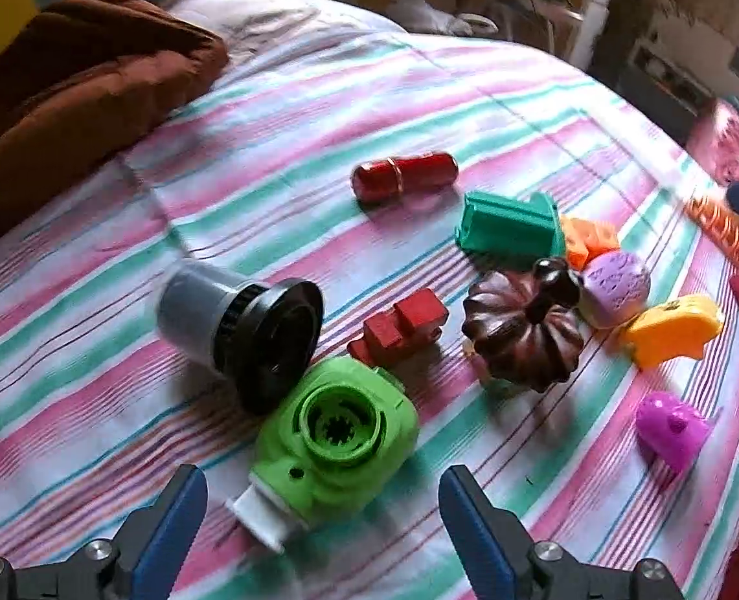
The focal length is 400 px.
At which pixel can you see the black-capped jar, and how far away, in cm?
(243, 331), 13.9 cm

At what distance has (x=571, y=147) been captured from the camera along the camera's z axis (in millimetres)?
334

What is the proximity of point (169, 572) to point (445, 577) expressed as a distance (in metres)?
0.115

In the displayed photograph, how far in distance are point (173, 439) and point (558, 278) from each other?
175 millimetres

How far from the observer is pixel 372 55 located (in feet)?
1.255

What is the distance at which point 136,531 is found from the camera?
66 millimetres

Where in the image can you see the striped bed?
(72, 364)

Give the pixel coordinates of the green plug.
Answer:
(337, 451)

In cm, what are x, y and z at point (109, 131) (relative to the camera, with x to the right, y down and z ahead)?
(-18.3, -13.3, 22.9)

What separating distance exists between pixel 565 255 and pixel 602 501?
0.437 feet

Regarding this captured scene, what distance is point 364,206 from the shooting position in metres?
0.245

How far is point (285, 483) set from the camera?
0.396ft

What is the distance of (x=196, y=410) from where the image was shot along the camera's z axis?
0.161 meters

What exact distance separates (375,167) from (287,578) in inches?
8.67

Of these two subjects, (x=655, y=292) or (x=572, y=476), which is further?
(x=655, y=292)

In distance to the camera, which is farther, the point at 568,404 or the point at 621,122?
the point at 621,122

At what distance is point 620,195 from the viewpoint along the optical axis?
30.6 cm

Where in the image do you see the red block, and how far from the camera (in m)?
[405, 325], 0.169 m

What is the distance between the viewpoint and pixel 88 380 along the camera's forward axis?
0.160 m

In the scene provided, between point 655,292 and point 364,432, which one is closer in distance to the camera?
point 364,432

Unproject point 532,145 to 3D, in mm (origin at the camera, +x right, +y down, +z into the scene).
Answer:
(148, -142, 320)
